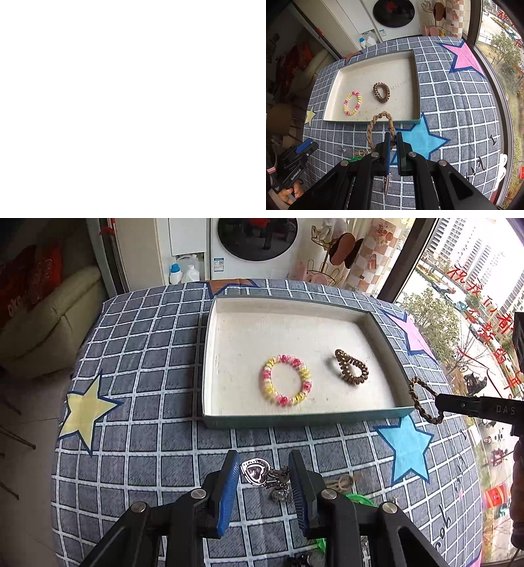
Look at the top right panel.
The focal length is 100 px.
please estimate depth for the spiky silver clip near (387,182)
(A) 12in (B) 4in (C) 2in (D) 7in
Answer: (D)
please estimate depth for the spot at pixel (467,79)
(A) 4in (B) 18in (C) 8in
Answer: (C)
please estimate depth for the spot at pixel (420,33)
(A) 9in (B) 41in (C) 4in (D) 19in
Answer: (B)
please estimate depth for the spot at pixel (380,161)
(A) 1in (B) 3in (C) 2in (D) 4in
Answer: (B)
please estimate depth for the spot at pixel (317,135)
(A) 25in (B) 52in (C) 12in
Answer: (C)
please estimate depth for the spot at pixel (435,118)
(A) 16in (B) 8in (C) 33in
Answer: (B)
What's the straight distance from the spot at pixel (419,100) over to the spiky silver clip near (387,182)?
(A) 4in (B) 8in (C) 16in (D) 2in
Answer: (B)
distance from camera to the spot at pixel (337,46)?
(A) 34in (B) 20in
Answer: (A)
